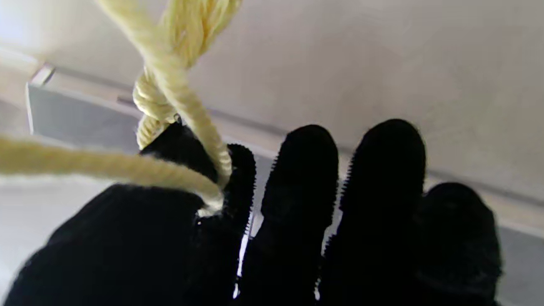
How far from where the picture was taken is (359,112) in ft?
0.585

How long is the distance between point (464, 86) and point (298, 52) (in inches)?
3.07

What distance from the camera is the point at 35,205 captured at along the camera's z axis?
0.300 m

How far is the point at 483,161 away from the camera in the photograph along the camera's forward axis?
16.6cm

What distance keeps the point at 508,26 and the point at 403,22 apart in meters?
0.041

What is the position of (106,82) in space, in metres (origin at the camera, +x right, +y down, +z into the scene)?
(-0.113, -0.048, 0.227)

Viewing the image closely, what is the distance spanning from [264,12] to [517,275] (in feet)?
0.597

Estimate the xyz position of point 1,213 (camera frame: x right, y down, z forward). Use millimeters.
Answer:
(-273, 61, 323)

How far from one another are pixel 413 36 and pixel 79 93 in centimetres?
20.3

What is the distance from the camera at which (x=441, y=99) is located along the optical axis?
0.165 m

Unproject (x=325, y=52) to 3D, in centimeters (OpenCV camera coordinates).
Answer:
(2.6, -4.9, 17.3)

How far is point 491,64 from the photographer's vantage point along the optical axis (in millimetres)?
154

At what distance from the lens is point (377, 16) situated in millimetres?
162

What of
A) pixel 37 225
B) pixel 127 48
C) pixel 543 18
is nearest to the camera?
pixel 543 18

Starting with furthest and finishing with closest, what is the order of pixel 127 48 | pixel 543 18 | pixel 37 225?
pixel 37 225, pixel 127 48, pixel 543 18

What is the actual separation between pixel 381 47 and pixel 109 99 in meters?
0.167

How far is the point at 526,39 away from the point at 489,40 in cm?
1.3

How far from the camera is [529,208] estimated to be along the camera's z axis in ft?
0.541

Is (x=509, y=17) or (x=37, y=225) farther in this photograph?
(x=37, y=225)

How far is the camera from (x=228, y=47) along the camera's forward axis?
7.41 inches

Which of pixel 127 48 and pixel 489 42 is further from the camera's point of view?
pixel 127 48

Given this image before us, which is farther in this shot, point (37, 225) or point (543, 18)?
point (37, 225)

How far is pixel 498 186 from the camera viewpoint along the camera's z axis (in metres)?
0.167
